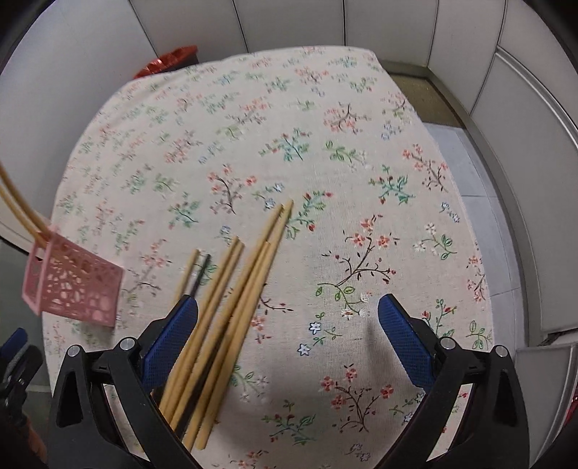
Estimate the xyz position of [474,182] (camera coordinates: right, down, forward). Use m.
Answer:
(0.586, -0.170, 0.509)

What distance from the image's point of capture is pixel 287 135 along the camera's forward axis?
0.223 m

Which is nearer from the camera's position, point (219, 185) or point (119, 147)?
point (219, 185)

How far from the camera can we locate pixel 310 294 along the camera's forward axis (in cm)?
16.0

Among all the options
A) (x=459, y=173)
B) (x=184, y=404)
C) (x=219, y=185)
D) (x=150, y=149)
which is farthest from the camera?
(x=459, y=173)

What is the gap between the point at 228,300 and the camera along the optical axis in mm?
165

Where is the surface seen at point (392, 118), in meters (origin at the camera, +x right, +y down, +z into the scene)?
(0.122, -0.138, 0.215)

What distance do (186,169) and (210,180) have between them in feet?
0.140

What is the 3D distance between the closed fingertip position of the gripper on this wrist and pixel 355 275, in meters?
0.058

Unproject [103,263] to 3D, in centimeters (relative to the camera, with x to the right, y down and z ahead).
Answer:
(-18.7, 2.8, 16.5)

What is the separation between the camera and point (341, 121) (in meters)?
0.222

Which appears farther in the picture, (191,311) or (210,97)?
(210,97)

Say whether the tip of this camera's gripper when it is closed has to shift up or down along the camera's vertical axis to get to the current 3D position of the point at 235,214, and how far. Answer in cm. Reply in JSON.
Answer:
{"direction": "up", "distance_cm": 5.5}

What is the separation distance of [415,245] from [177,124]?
1.088 ft

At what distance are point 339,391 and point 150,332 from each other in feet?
0.423

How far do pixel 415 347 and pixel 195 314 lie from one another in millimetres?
104

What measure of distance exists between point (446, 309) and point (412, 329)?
9.2 centimetres

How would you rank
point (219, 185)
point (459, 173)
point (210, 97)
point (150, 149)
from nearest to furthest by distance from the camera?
1. point (219, 185)
2. point (150, 149)
3. point (210, 97)
4. point (459, 173)

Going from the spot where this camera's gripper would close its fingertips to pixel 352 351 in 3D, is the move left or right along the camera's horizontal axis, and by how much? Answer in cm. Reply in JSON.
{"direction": "right", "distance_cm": 4.3}

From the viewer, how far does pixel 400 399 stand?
11.5 cm

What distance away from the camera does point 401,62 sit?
67.7cm

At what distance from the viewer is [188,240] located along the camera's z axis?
0.637 feet

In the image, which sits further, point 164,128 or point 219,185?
point 164,128

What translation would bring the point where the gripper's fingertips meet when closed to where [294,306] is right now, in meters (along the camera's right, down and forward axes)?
(0.003, 0.015, 0.029)

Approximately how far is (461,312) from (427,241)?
67 millimetres

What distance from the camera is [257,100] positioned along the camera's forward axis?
0.256 m

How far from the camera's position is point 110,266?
17.4cm
